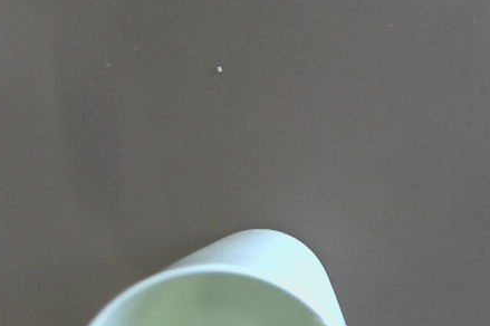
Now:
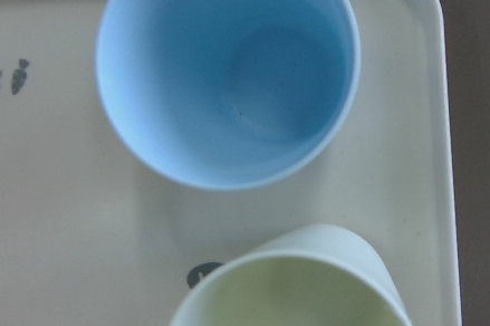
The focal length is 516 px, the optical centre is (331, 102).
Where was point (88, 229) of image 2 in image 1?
out of view
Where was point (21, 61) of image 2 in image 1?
out of view
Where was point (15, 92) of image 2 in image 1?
out of view
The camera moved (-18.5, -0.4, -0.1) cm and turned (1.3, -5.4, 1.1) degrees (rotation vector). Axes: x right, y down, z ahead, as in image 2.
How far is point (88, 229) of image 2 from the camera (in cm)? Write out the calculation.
Same point in image 1: out of view, so can't triangulate
Depth by eye ≈ 23.8 cm
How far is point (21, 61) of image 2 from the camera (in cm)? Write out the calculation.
Same point in image 1: out of view, so can't triangulate
Depth by eye ≈ 24.4 cm
